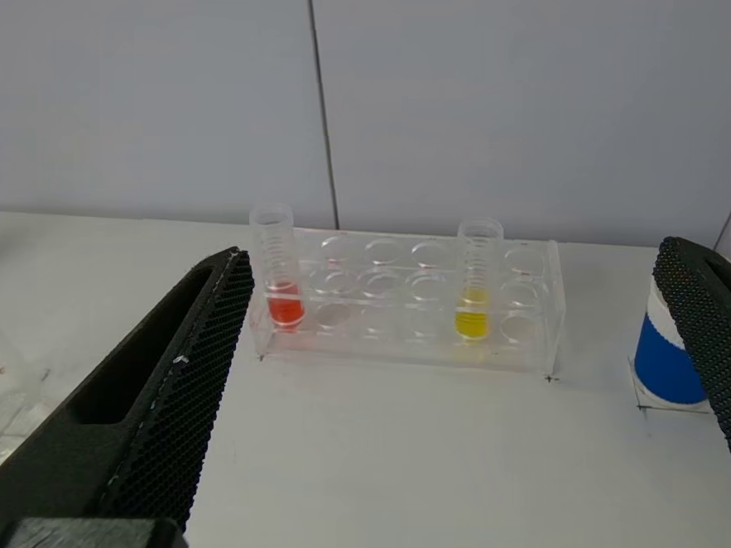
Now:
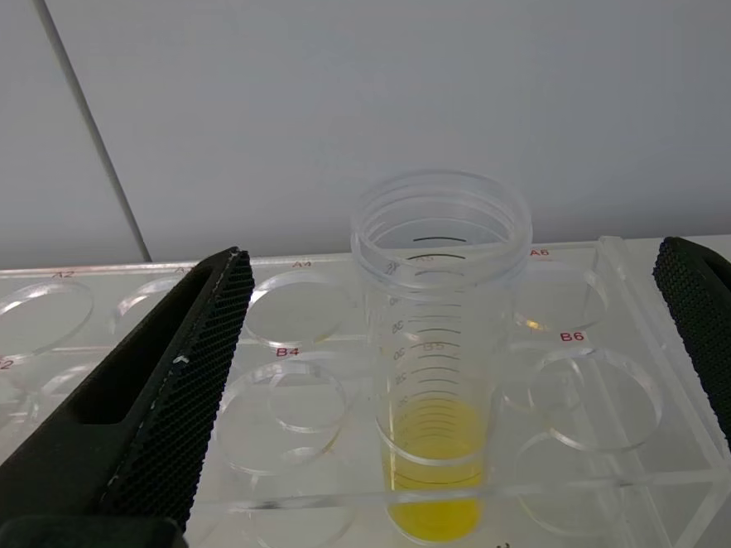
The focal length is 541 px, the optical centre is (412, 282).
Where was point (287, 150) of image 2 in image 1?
[419, 180]
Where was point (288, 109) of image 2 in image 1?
[423, 162]
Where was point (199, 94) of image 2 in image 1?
[382, 152]
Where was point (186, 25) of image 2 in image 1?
[384, 123]
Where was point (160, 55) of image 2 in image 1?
[369, 134]
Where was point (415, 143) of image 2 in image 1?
[484, 183]
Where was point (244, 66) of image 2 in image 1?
[406, 141]
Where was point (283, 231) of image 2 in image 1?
[410, 219]
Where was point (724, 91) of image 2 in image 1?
[649, 171]
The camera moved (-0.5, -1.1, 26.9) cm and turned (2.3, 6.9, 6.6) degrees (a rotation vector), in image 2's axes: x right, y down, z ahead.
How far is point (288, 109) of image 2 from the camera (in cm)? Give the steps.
In image 1: (423, 162)
Lens distortion: small
Corrected for the turn = (423, 162) rotated by (-2.3, -6.9, -6.6) degrees = (345, 187)
Parallax in y = 187 − 109 = 78 px
Pixels from centre = 187 − 282 = -95 px
Depth = (focal length × move down − pixels from centre × move ahead) / parallax = (541 × (-1.1) − (-95) × 26.9) / 78 = (-595.1 − (-2555.5)) / 78 = 1960.4 / 78 = 25.1 cm
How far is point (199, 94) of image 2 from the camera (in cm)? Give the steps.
In image 1: (382, 152)
Lens distortion: small
Corrected for the turn = (382, 152) rotated by (-2.3, -6.9, -6.6) degrees = (303, 181)
Parallax in x = 303 − 199 = 104 px
Pixels from centre = 303 − 412 = -109 px
Depth = (focal length × move right − pixels from centre × move ahead) / parallax = (541 × (-0.5) − (-109) × 26.9) / 104 = (-270.5 − (-2932.1)) / 104 = 2661.6 / 104 = 25.6 cm
